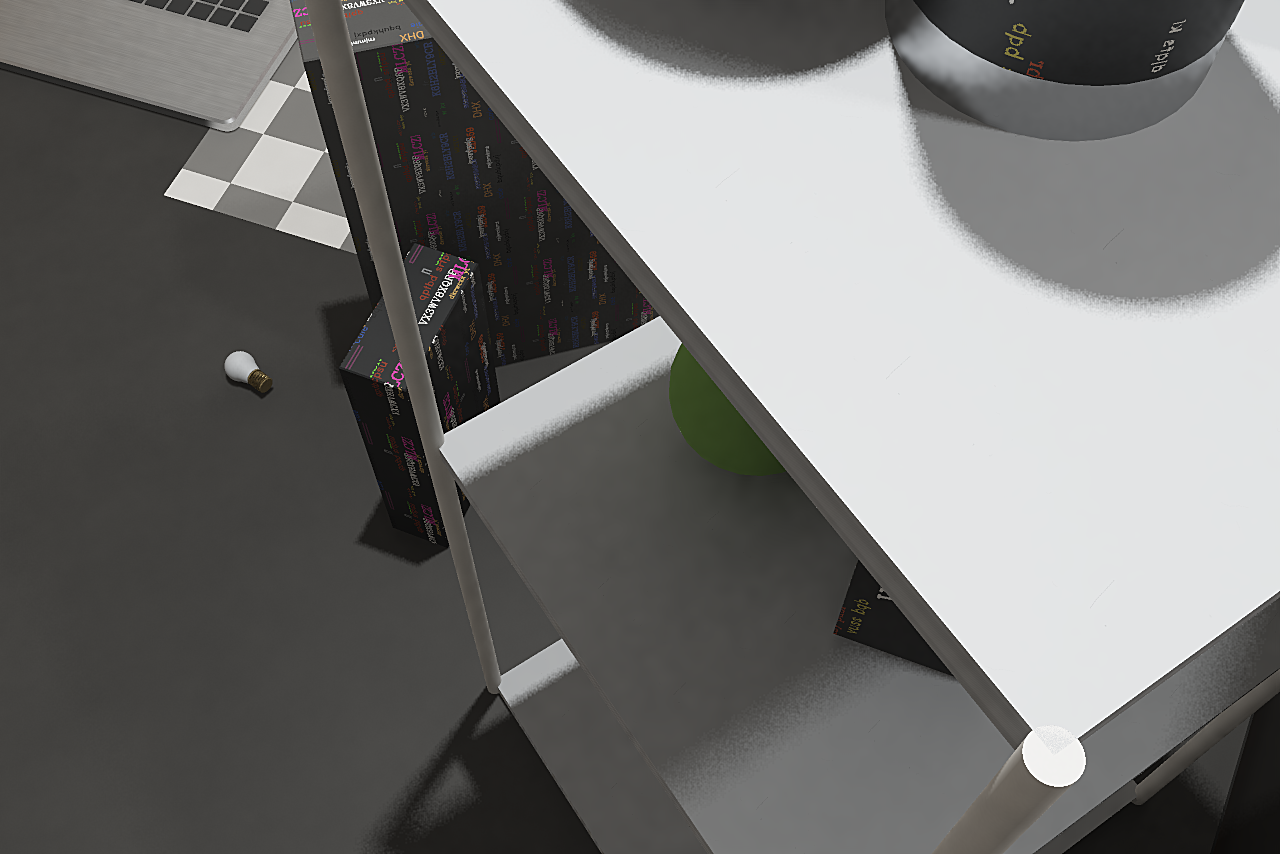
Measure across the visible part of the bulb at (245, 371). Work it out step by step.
Real size ≈ 3.5 cm
Endpoints: (229, 355), (265, 391)
Size in pixels = √((265 − 229)² + (391 − 355)²) = 51 px
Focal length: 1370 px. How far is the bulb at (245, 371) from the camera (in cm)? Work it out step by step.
Depth = focal length × real size / size in pixels = 1370 × 3.5 / 51 = 94.0 cm
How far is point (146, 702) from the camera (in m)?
0.811
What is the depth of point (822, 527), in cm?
54.1
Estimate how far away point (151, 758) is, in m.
0.794
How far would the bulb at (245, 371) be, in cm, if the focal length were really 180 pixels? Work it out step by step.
Depth = focal length × real size / size in pixels = 180 × 3.5 / 51 = 12.4 cm
